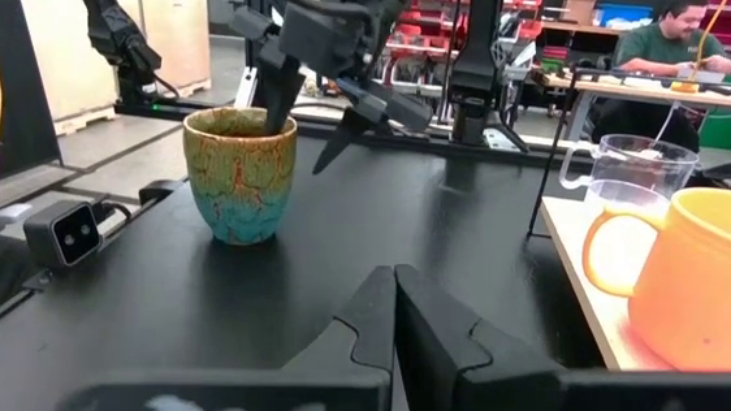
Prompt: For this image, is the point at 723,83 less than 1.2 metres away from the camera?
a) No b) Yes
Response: a

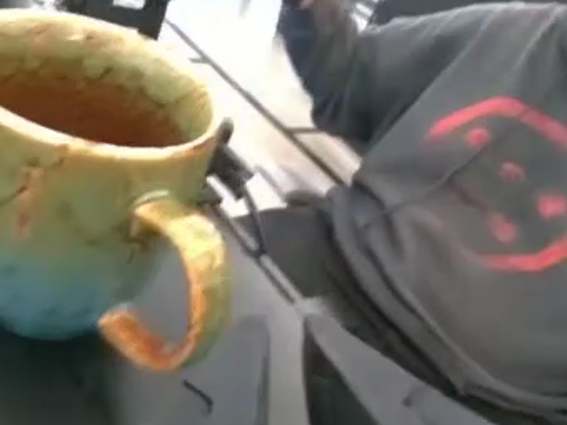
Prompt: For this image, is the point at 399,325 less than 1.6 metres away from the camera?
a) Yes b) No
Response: a

